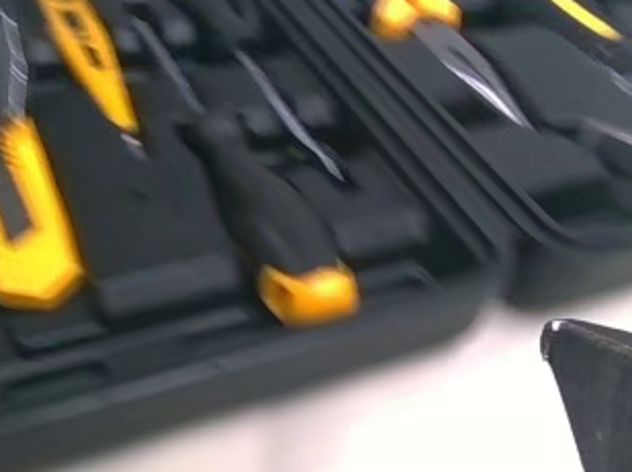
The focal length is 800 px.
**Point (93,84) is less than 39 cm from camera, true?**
yes

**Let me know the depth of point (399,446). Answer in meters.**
0.197 m

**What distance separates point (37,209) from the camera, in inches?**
8.4 in

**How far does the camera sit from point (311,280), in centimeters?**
20.6 cm

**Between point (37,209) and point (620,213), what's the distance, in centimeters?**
17.6 cm

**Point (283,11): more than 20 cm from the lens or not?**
yes

